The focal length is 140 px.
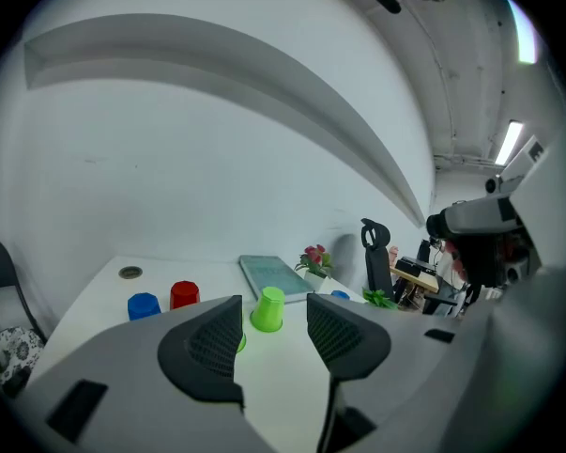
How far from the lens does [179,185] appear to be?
36.3 cm

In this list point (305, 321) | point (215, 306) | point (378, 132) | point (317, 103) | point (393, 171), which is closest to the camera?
point (215, 306)

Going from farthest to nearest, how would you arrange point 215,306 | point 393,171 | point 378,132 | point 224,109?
point 393,171
point 378,132
point 224,109
point 215,306

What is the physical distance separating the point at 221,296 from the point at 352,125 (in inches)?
34.22

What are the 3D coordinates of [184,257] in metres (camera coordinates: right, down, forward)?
(-0.334, 0.107, 0.415)

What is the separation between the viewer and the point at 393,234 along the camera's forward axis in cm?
145.2

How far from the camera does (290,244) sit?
64.1 cm

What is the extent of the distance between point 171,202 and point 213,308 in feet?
1.42

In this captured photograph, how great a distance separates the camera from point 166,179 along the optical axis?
1.106ft

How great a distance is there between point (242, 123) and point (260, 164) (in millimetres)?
155

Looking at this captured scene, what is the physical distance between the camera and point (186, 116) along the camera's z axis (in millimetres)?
315

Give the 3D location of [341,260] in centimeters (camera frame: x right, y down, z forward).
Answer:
(39.4, 23.1, 91.1)

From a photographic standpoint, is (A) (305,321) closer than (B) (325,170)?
Yes

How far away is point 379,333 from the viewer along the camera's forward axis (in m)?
0.04

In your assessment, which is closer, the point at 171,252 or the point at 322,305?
the point at 322,305

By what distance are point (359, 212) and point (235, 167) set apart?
827 millimetres

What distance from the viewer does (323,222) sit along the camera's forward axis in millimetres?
722

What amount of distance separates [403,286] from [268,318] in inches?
63.08

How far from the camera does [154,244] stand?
1.160ft

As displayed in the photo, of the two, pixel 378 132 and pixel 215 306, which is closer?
pixel 215 306

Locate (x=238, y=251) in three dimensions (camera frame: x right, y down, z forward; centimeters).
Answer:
(-16.6, 9.4, 51.6)

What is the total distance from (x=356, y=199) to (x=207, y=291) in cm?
90.9

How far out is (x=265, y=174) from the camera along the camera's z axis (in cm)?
50.1
